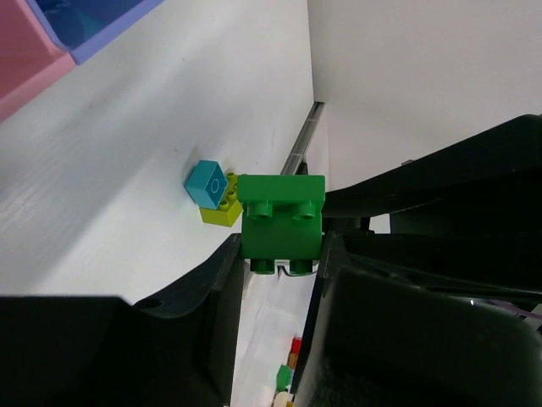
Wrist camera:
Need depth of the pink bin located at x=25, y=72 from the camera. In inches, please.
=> The pink bin located at x=25, y=72 sits 3.6 in from the camera.
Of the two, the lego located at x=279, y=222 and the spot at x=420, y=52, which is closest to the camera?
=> Measured from the camera, the closer of the lego located at x=279, y=222 and the spot at x=420, y=52 is the lego located at x=279, y=222.
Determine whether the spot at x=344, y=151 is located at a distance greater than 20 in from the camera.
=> Yep
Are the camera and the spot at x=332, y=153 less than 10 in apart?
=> Nope
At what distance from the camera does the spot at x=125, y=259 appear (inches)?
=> The range from the camera to the spot at x=125, y=259 is 9.4 in.
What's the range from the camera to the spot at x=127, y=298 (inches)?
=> Looking through the camera, the spot at x=127, y=298 is about 9.7 in away.
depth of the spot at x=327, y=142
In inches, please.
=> Judging by eye, the spot at x=327, y=142 is 32.3 in from the camera.
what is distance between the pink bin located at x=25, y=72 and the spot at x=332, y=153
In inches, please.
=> The segment joining the pink bin located at x=25, y=72 and the spot at x=332, y=153 has a length of 31.3 in.
